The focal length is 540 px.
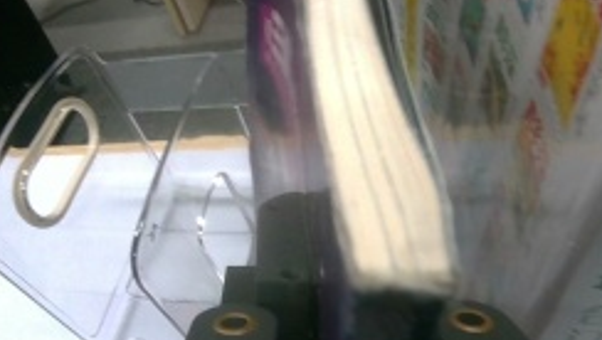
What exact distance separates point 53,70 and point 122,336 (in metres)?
0.171

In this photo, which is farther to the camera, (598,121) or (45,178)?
(45,178)

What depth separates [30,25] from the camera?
1.341 m

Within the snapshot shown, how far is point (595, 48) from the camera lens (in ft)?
0.284

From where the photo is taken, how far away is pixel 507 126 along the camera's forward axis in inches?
5.25

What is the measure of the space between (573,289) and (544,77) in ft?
0.137

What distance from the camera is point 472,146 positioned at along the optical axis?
16.5 cm

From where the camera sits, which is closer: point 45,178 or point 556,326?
point 556,326

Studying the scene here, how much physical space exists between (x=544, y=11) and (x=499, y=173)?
4.3 cm

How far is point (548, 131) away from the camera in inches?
4.15

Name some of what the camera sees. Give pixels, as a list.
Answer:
- pages (376, 151)

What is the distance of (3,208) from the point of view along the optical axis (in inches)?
10.24

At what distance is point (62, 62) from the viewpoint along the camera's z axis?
0.298m

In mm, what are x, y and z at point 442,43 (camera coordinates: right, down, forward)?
(51, -46, 200)

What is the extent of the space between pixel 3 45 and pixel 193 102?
1.354 m

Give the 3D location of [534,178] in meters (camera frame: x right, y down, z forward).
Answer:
(0.048, 0.002, 0.112)

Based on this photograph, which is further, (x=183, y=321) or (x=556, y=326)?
(x=183, y=321)

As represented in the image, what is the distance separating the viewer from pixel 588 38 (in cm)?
8.9
